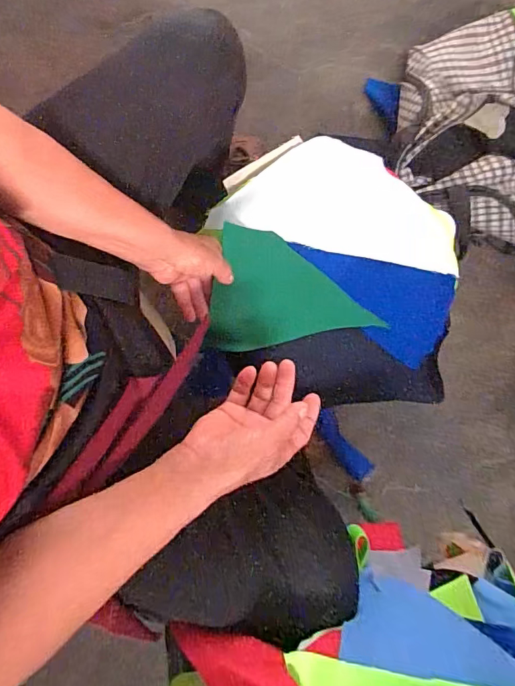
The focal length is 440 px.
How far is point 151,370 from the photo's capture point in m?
0.429

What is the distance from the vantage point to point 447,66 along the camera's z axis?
0.847m

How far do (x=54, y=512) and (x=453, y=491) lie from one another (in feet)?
2.592

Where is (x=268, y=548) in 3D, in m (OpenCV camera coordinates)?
(0.004, 0.181, 0.477)

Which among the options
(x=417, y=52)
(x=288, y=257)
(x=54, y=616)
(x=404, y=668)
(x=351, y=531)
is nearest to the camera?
(x=54, y=616)

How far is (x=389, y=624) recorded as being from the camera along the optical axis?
44.2cm

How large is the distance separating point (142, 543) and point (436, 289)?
17.27 inches

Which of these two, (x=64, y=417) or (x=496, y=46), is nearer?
(x=64, y=417)

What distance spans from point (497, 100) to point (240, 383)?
0.821 m

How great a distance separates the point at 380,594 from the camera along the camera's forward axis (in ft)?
1.541

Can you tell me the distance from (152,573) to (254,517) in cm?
10.9

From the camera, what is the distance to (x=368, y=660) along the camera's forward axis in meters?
0.411

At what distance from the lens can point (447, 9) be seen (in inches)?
36.14

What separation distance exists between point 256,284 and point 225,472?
25.2 cm

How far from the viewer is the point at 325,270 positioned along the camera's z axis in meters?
0.575

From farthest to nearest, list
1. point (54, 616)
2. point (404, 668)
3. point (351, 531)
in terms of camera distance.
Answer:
point (351, 531), point (404, 668), point (54, 616)

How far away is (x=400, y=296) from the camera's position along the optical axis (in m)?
0.582

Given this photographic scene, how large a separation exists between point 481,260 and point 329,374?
1.793ft

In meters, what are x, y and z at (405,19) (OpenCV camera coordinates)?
(0.335, -0.729, 0.902)

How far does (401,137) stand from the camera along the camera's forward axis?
0.802 meters

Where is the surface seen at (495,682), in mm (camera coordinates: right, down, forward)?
(165, 232, 410)

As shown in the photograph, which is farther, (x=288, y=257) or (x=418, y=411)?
(x=418, y=411)

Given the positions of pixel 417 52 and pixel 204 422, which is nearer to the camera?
pixel 204 422
